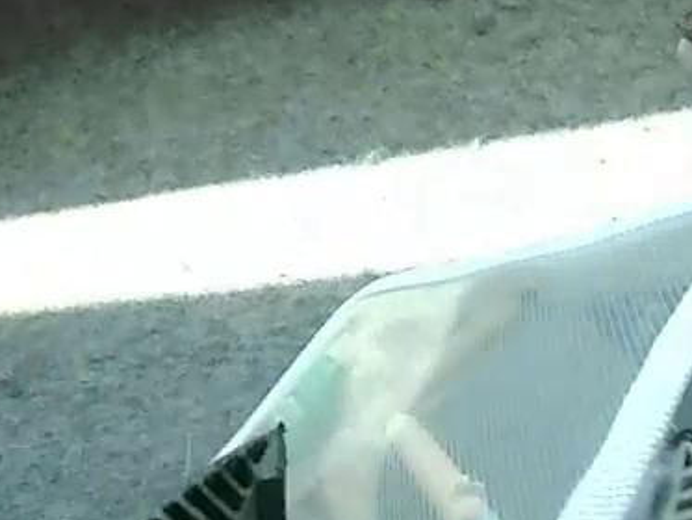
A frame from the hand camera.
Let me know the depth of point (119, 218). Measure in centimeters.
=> I'd estimate 39.0cm.
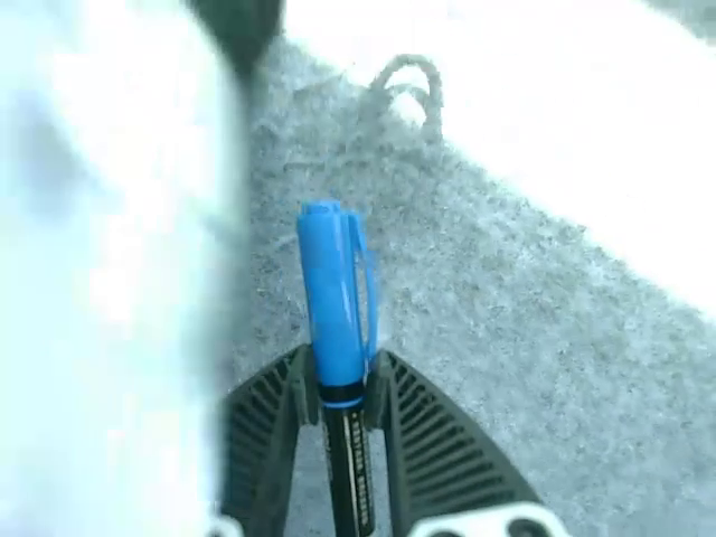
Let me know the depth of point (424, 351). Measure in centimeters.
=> I'd estimate 20.6cm.
